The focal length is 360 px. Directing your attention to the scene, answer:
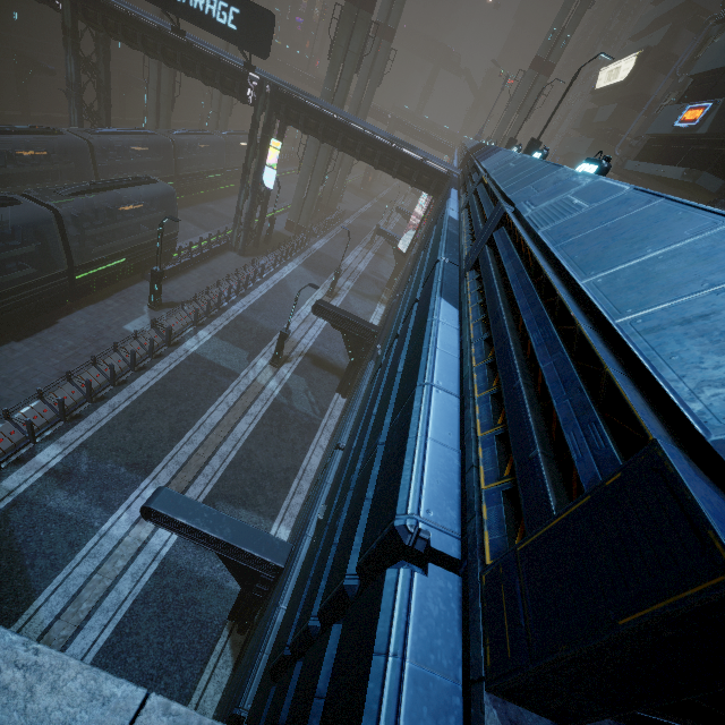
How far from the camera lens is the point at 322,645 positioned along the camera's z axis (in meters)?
2.62

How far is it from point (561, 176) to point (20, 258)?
23.1 meters

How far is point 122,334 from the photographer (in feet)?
60.4

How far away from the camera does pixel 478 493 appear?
243 cm

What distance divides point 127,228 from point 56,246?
22.8ft

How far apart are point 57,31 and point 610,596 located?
5529 centimetres

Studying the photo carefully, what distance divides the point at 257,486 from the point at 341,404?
7.01 m

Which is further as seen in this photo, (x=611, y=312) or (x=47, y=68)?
(x=47, y=68)

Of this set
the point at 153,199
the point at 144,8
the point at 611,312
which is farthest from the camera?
the point at 144,8

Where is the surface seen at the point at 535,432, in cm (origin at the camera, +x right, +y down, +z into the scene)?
(101, 41, 212)

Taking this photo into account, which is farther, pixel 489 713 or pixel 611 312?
pixel 611 312

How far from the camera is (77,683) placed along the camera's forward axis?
1.13m

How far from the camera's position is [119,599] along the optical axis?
10.7m

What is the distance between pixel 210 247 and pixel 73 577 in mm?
22149

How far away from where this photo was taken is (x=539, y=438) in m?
2.08

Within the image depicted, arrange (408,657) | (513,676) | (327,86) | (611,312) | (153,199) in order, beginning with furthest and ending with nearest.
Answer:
1. (327,86)
2. (153,199)
3. (611,312)
4. (408,657)
5. (513,676)

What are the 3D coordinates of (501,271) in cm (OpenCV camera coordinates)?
(189, -124, 493)

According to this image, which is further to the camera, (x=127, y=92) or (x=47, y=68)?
(x=127, y=92)

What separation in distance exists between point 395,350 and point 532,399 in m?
4.52

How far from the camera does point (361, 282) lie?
114ft

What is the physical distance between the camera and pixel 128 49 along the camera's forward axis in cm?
4203

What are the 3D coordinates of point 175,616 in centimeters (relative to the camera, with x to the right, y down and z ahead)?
(-562, 762, 1087)

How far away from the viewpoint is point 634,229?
2.79 meters
